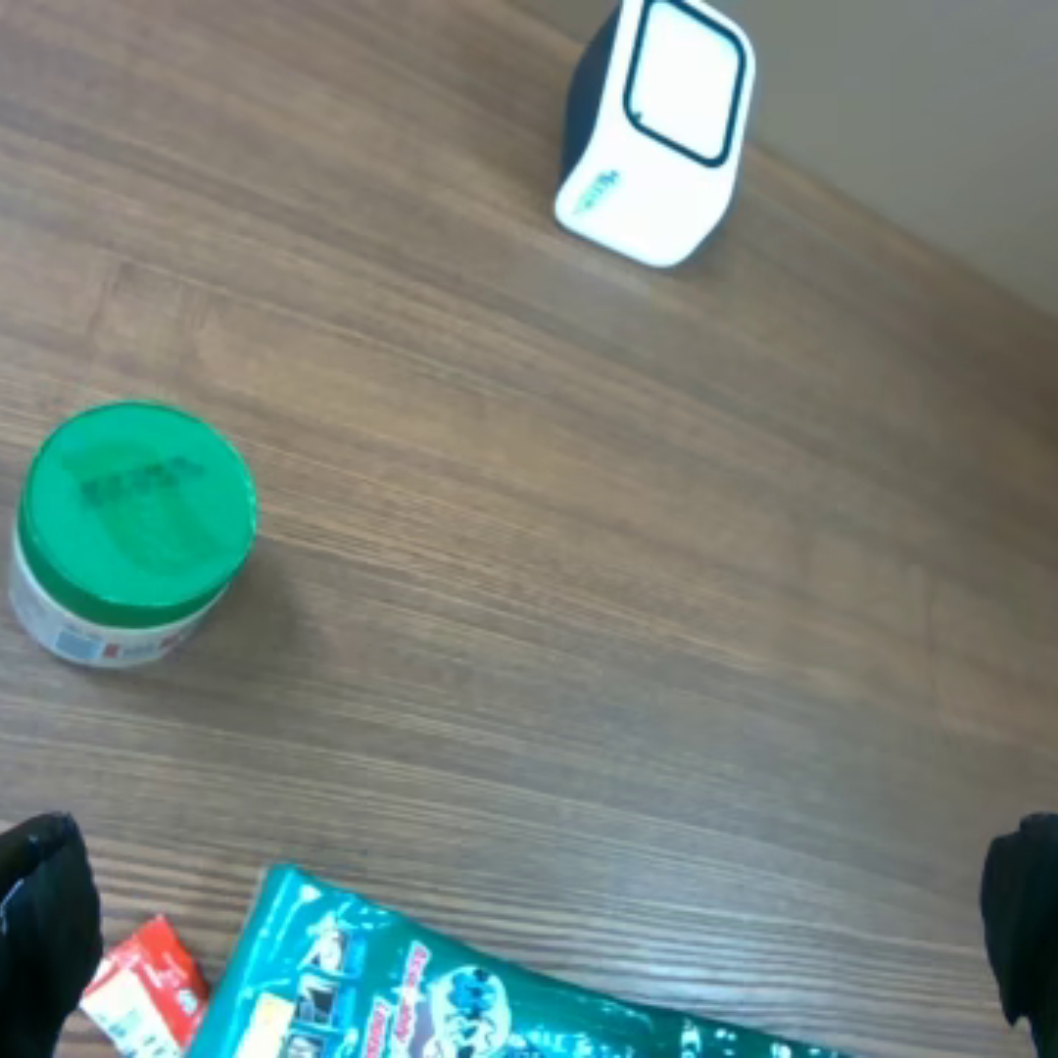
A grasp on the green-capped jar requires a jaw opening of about 2.5 inches.
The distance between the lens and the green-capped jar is 10.9 inches.
